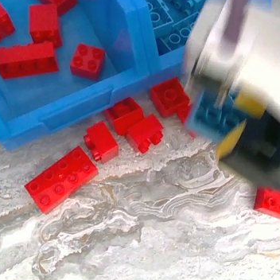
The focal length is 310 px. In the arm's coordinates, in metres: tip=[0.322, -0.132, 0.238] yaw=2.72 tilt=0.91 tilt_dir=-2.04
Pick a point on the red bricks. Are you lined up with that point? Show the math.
Red bricks: pixel (60, 179)
Where the gripper would land, going straight down: (130, 252)
Offset right in the image: about -0.067 m
Offset up in the image: about 0.063 m
Image right, in the arm's axes = (cos(yaw), sin(yaw)) = (cos(2.72), sin(2.72)) = (-0.912, 0.409)
Image up, in the arm's axes = (-sin(yaw), cos(yaw)) = (-0.409, -0.912)
Move = offset right * image right + offset up * image up = -0.067 * (-0.912, 0.409) + 0.063 * (-0.409, -0.912) = (0.035, -0.085) m
New position = tip + move = (0.322, -0.132) + (0.035, -0.085) = (0.357, -0.217) m
Distance to move = sqrt(0.035^2 + (-0.085)^2) = 0.092 m
Lined up (within 0.02 m)? 0.092 >= 0.02, so no
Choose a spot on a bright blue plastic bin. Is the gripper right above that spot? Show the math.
Bright blue plastic bin: pixel (65, 113)
Where the gripper would land, going straight down: (130, 252)
Offset right in the image: about -0.063 m
Offset up in the image: about 0.118 m
Image right, in the arm's axes = (cos(yaw), sin(yaw)) = (cos(2.72), sin(2.72)) = (-0.912, 0.409)
Image up, in the arm's axes = (-sin(yaw), cos(yaw)) = (-0.409, -0.912)
Move = offset right * image right + offset up * image up = -0.063 * (-0.912, 0.409) + 0.118 * (-0.409, -0.912) = (0.009, -0.133) m
New position = tip + move = (0.322, -0.132) + (0.009, -0.133) = (0.331, -0.265) m
Distance to move = sqrt(0.009^2 + (-0.133)^2) = 0.133 m
Lined up (within 0.02 m)? 0.133 >= 0.02, so no
